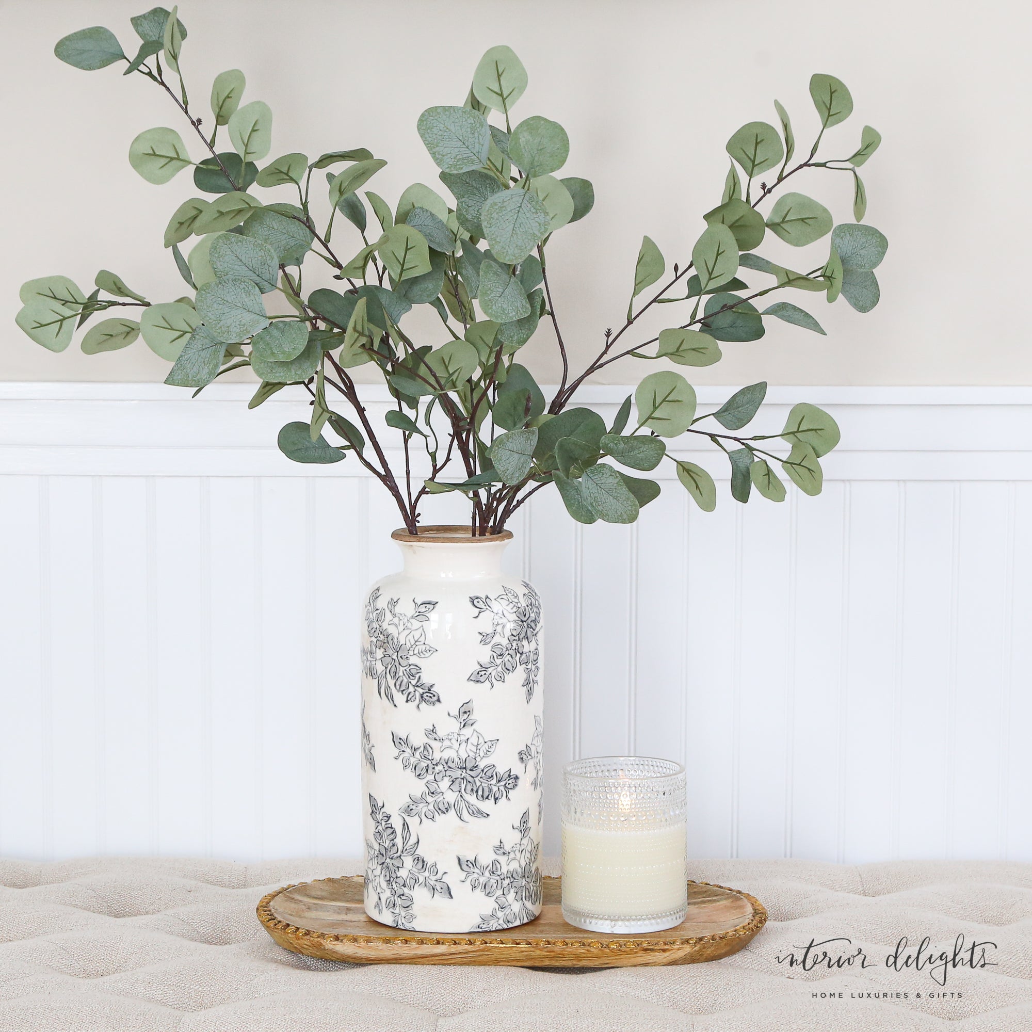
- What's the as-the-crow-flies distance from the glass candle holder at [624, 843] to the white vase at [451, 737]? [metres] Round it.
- 0.16 m.
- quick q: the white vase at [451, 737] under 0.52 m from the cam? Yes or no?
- No.
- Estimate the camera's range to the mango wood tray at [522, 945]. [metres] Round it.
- 1.06 m.
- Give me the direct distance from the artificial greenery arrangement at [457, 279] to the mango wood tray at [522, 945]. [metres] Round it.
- 0.51 m.
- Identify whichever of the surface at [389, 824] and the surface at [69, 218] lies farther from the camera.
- The surface at [69, 218].
